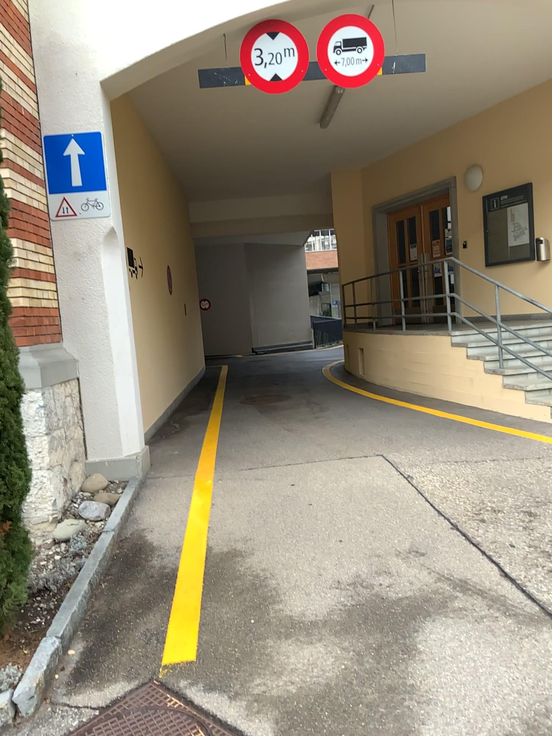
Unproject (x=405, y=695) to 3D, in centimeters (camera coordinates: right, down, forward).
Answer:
(51, 130, 238)

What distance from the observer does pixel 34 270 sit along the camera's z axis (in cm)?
461

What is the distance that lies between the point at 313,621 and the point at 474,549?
1143 millimetres

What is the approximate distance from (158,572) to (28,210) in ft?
9.07

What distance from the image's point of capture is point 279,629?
292 centimetres

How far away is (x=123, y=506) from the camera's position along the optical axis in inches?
181

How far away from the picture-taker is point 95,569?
363cm

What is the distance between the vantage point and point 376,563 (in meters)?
3.50

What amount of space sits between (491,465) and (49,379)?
358cm

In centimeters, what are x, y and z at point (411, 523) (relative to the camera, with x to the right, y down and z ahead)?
(89, 107, 401)

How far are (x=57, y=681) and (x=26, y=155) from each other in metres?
3.44

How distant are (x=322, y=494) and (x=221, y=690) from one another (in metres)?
2.26

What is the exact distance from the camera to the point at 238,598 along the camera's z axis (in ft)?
10.7

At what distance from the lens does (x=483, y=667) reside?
2.50 metres

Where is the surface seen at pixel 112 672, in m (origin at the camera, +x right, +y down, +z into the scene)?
(-0.72, 1.38, 2.71)

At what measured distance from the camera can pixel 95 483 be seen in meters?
4.96

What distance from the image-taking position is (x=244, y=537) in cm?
401
